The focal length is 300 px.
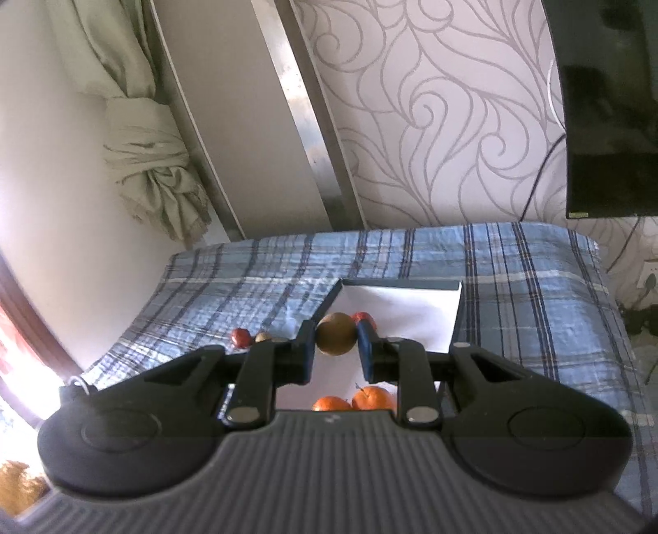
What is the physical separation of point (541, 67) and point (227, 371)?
62.9cm

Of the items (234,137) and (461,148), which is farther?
(234,137)

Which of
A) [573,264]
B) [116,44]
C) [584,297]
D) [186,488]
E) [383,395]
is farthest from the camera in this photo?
[116,44]

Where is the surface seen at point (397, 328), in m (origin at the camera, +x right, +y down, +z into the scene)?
(0.078, 0.094, 0.365)

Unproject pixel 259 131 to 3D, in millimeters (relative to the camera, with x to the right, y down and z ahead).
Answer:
(-164, -270, 630)

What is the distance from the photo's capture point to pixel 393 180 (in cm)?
64.0

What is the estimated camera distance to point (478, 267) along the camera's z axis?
41.1cm

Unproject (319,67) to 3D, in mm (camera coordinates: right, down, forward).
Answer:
(-29, -378, 546)

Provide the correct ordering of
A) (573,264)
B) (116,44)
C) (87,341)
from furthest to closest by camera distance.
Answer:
(87,341) > (116,44) > (573,264)

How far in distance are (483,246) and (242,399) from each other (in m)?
0.457

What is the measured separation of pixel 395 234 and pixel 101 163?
2.530 feet

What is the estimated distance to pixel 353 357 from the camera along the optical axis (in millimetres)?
348

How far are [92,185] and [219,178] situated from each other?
0.367 metres

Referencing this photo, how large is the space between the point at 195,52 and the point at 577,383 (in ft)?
2.940

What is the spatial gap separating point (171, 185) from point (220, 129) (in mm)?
195

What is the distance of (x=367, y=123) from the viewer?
0.587 metres

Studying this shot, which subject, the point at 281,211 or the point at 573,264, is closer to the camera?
the point at 573,264

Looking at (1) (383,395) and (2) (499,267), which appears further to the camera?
(2) (499,267)

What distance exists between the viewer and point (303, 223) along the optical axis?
28.74 inches

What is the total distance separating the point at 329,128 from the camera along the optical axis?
23.36 inches

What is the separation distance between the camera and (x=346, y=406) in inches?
10.12

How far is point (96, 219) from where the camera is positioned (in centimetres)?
62.6

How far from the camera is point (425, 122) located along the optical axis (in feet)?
1.772
